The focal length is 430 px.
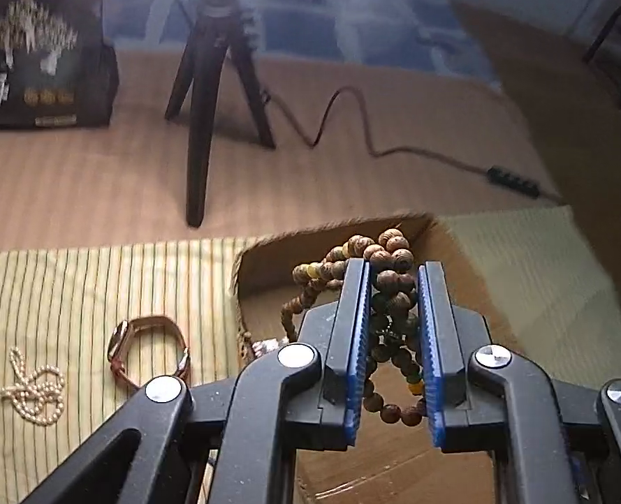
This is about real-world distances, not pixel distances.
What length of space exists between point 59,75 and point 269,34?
310 mm

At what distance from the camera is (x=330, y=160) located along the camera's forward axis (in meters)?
0.419

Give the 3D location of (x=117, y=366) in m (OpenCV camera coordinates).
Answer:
(-0.129, 0.080, 0.259)

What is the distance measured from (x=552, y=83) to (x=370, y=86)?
1.168m

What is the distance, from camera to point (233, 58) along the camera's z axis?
304mm

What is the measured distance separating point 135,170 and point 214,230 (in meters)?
0.094

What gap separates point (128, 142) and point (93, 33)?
0.111 m

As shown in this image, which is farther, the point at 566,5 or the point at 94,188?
the point at 566,5

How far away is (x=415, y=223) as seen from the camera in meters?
0.323

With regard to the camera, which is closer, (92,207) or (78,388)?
(78,388)

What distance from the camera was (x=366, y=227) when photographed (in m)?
0.310

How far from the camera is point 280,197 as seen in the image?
38.5cm

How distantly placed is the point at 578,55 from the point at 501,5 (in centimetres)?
43.2

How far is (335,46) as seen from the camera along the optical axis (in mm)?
544

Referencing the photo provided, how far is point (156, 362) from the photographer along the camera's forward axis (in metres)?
0.285

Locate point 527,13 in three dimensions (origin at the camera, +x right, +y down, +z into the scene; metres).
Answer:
(0.933, -1.029, 1.498)

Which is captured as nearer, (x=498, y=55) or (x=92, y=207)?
(x=92, y=207)

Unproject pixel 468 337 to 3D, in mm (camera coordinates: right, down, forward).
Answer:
(33, 19, 86)

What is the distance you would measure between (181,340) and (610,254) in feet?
3.316

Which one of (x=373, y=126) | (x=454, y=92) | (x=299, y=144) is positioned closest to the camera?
(x=299, y=144)

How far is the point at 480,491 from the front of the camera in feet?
0.871

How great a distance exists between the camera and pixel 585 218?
93.2 centimetres

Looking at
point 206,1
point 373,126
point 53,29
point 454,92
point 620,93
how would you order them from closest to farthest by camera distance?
point 206,1
point 53,29
point 373,126
point 454,92
point 620,93
